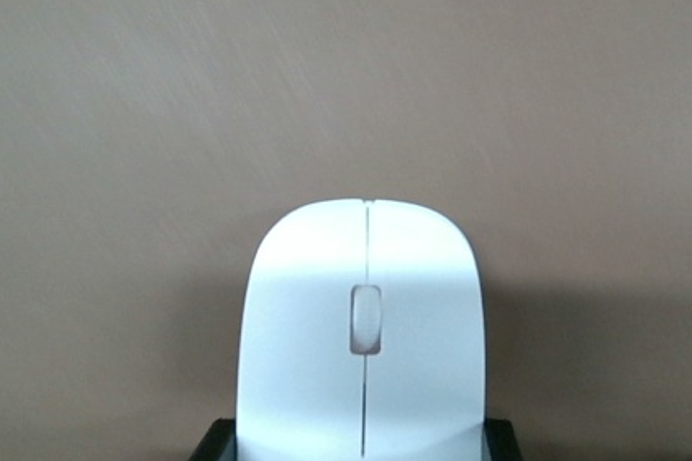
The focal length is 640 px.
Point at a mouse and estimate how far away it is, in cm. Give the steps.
Position in the image: (359, 401)
Opposite edges: (236, 398), (484, 398)
Span in pixels = 484 - 236 = 248 px
Real span ≈ 5.7 cm
Distance from the camera = focal length * real span / span in pixels = 640 * 5.7 / 248 = 14.7 cm
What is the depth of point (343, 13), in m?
0.176
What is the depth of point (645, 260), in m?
0.184
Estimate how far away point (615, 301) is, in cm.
18.4
